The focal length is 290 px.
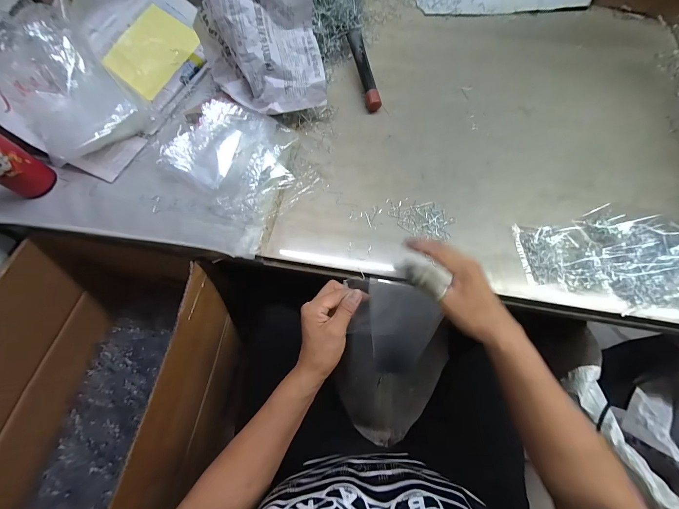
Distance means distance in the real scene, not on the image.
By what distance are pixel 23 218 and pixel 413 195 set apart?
68.8cm

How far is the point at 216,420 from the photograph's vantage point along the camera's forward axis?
578 millimetres

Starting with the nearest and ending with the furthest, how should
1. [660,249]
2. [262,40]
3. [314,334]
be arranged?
1. [314,334]
2. [660,249]
3. [262,40]

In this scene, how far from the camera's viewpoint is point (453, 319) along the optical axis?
0.310 metres

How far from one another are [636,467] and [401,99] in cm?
69.9

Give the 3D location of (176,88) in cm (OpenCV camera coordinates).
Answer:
(-33.6, -34.3, 59.3)

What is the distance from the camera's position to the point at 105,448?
0.591 metres

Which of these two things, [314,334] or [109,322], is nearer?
[314,334]

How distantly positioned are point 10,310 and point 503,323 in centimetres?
76.8

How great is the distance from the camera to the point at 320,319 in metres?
0.344

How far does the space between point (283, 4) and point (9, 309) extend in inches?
27.57

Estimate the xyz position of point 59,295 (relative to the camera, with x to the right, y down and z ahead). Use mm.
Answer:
(-563, 83, 580)

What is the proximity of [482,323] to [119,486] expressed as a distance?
0.465 m

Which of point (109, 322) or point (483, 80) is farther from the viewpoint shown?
point (109, 322)

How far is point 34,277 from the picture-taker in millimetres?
531

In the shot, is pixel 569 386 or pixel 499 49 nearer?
pixel 569 386

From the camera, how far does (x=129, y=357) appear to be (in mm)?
649

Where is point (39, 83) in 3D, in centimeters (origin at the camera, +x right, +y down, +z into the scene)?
(-56.8, -32.5, 54.7)

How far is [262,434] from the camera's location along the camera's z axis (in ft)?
1.057

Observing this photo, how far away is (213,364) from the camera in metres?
0.541

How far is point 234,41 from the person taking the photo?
49.3 cm

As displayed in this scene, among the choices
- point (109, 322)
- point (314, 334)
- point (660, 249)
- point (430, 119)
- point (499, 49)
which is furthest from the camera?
point (109, 322)

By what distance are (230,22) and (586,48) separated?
743mm
